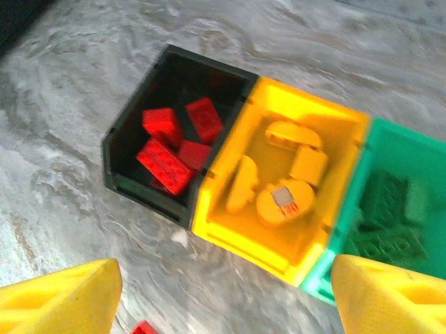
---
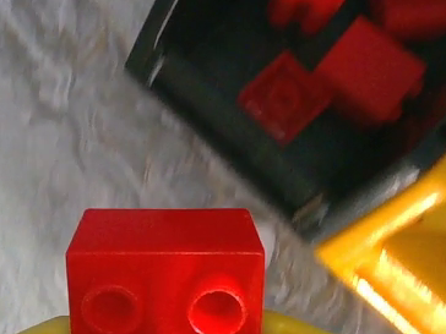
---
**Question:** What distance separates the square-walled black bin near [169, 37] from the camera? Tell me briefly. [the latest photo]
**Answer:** It's about 20.9 cm away.

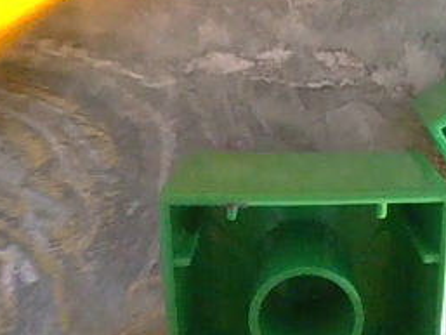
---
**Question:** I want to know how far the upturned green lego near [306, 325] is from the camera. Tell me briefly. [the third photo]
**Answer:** Estimated at 8.3 cm.

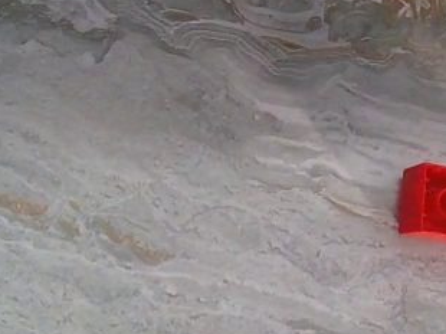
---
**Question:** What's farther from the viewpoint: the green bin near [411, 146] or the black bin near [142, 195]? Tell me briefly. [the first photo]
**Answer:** I think the black bin.

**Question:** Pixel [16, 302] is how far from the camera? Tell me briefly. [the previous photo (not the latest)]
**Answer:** About 12.7 cm from the camera.

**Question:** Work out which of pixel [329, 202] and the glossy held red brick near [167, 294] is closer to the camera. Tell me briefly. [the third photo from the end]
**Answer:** Should be the glossy held red brick near [167, 294].

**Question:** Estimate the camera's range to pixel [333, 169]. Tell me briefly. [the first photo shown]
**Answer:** It's 28.2 cm away.

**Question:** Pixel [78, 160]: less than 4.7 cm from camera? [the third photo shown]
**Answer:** No

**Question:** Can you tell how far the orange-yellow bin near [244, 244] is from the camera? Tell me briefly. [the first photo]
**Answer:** 27.5 cm.

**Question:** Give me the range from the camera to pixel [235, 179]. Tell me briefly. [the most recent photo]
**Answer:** The depth is 25.1 cm.

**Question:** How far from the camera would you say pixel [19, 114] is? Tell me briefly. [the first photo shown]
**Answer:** Pixel [19, 114] sits about 40.3 cm away.

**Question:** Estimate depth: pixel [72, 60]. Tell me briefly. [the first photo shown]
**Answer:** About 42.6 cm.

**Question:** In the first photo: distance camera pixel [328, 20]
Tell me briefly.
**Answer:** Roughly 40.7 cm.

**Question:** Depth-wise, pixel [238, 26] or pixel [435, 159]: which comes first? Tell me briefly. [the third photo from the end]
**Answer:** Pixel [435, 159].

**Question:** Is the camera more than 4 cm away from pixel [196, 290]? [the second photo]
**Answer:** Yes

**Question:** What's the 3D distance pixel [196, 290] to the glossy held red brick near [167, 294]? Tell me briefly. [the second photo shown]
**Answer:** Just about 0.5 cm.

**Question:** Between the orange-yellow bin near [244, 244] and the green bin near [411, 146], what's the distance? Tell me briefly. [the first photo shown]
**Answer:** I'd say 19.0 cm.

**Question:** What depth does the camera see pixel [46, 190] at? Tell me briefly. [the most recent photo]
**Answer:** Roughly 23.3 cm.

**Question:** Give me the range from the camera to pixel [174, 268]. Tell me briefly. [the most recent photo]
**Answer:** That's 23.8 cm.

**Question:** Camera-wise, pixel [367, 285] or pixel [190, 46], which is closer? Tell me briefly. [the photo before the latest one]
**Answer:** Pixel [367, 285], I think.

